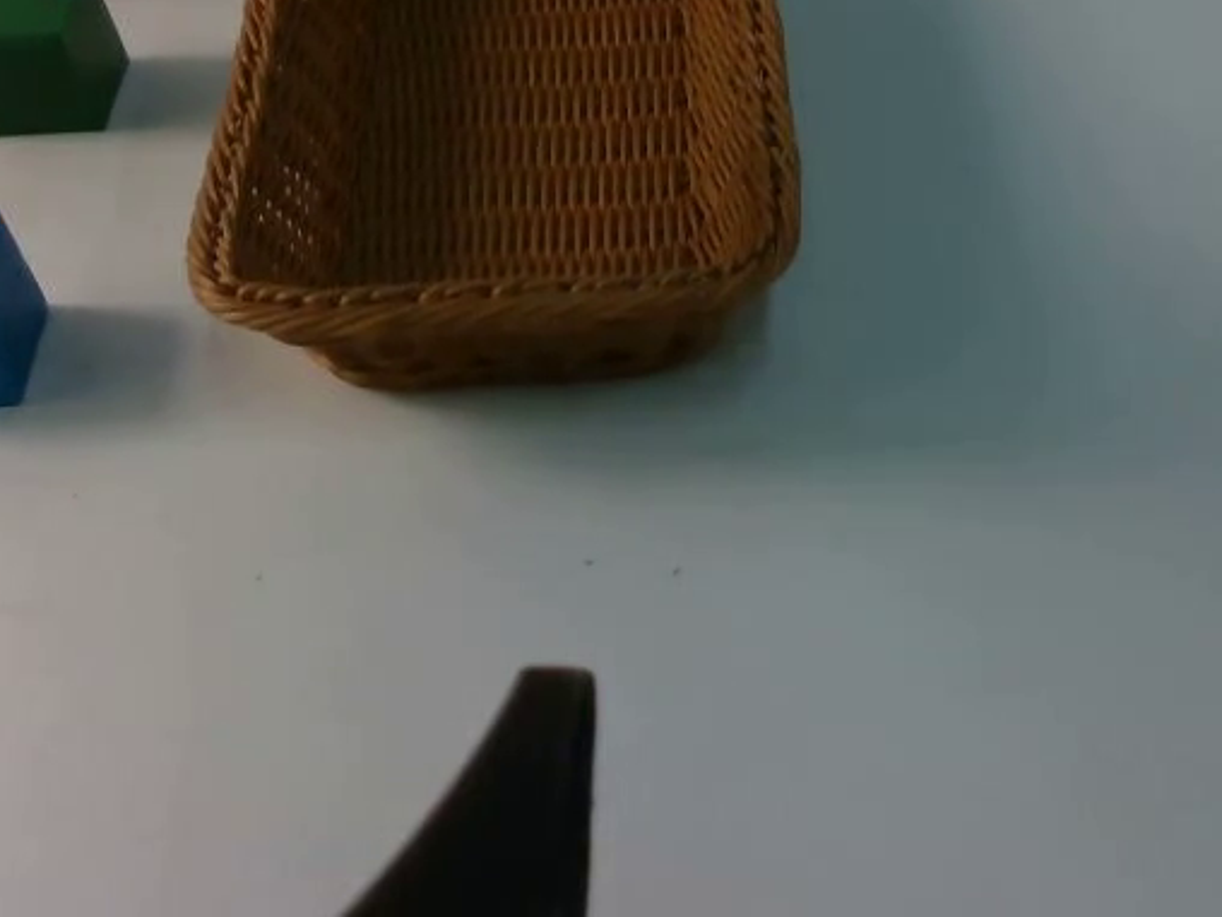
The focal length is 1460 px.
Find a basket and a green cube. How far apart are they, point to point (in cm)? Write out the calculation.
Basket: pixel (506, 157), depth ≈ 58.2 cm
Green cube: pixel (32, 44), depth ≈ 58.3 cm
Gap in the image plane ≈ 19.1 cm
Depth gap = 58.3 − 58.2 = 0.1 cm
Total distance = √(gap in the image plane² + depth gap²) = √(19.1² + 0.1²) = 19.1 cm
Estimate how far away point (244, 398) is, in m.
0.515
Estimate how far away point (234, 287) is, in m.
0.453
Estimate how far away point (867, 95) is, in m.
0.606
